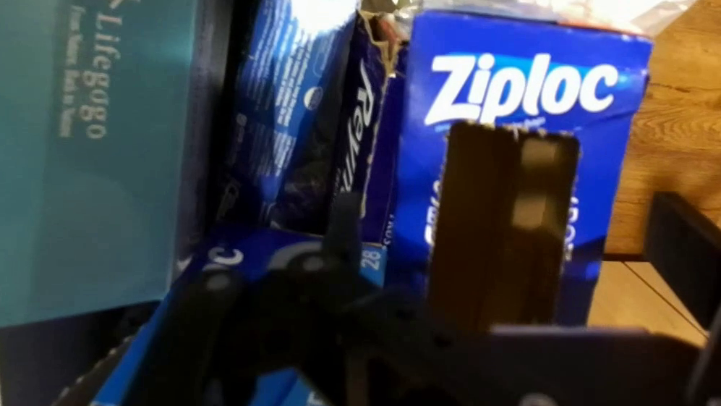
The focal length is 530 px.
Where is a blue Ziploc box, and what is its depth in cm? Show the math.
Position in the image: (293, 62)
Opposite edges: (237, 76), (341, 92)
Span in pixels = √((341 - 237)² + (92 - 76)²) = 105 px
Real span ≈ 5.1 cm
Distance = focal length · real span / span in pixels = 530 · 5.1 / 105 = 25.7 cm
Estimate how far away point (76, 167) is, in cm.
17.7
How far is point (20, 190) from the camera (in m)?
0.165
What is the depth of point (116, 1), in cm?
17.7
